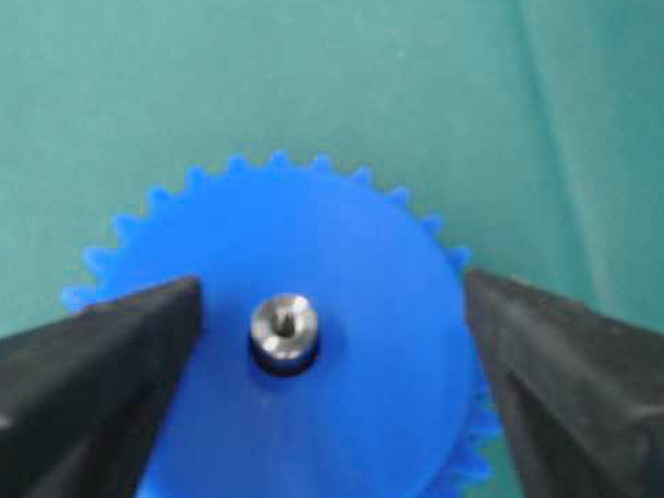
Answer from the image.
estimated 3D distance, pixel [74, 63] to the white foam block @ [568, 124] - Not in frame
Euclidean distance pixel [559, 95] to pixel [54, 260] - 12.7 cm
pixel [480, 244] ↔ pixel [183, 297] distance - 10.0 cm
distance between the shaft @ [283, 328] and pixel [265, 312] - 0.4 cm
